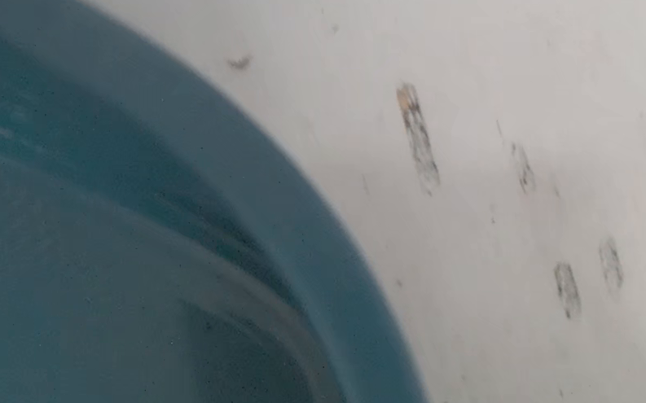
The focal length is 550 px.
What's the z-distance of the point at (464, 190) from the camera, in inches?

4.2 in

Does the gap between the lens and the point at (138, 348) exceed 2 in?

yes

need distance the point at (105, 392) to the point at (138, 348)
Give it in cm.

0.8 cm

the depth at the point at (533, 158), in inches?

4.2 in

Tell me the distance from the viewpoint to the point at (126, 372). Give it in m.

0.100 m

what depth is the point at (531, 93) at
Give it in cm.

11.1 cm

